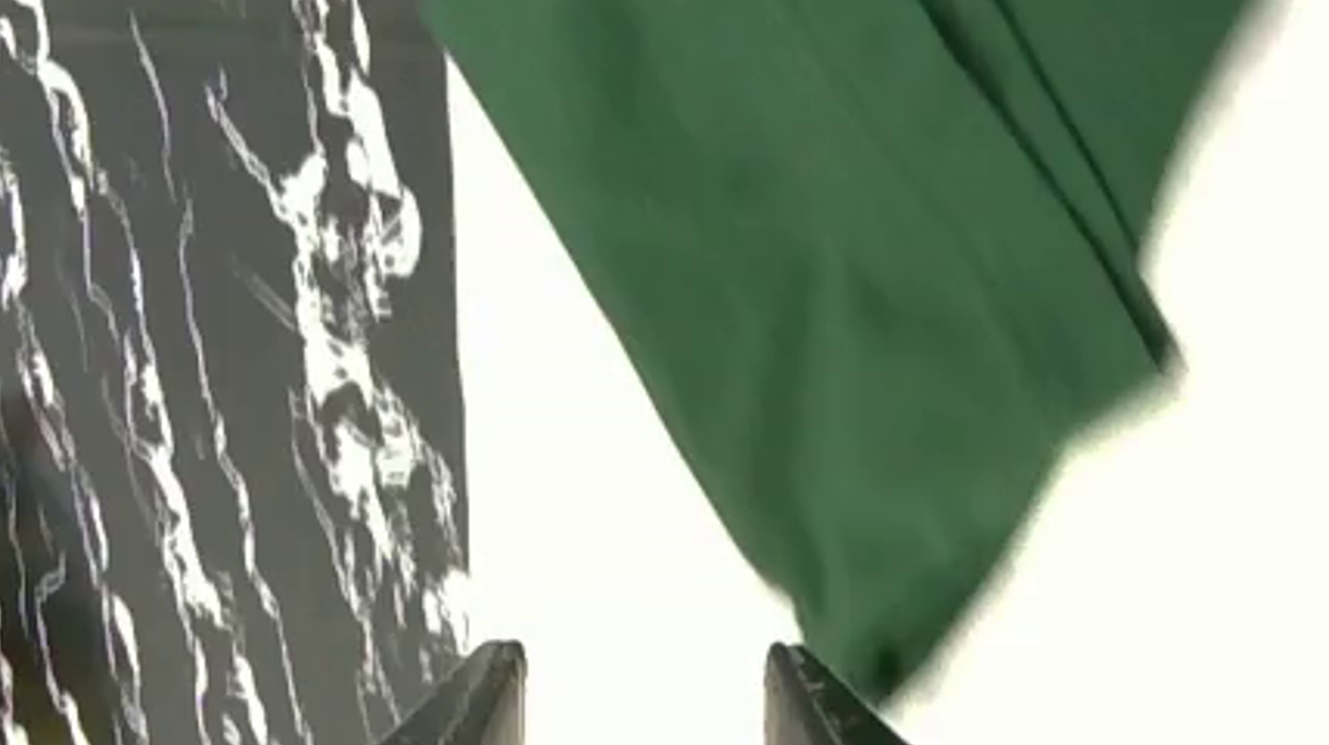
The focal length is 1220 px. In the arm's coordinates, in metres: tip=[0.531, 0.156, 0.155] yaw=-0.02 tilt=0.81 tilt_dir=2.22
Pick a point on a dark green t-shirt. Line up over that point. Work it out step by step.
Dark green t-shirt: pixel (833, 38)
Going straight down, the gripper lands at: (998, 452)
Offset right in the image ~ -0.040 m
Offset up in the image ~ 0.086 m
Image right, in the arm's axes = (cos(yaw), sin(yaw)) = (cos(-0.02), sin(-0.02)) = (1.000, -0.020)
Image up, in the arm's axes = (-sin(yaw), cos(yaw)) = (0.020, 1.000)
Move = offset right * image right + offset up * image up = -0.040 * (1.000, -0.020) + 0.086 * (0.020, 1.000) = (-0.038, 0.087) m
Target = tip + move = (0.531, 0.156) + (-0.038, 0.087) = (0.493, 0.243) m
Distance to move = sqrt((-0.038)**2 + 0.087**2) = 0.095 m
Lined up to begin with (within 0.02 m)? 0.095 >= 0.02, so no
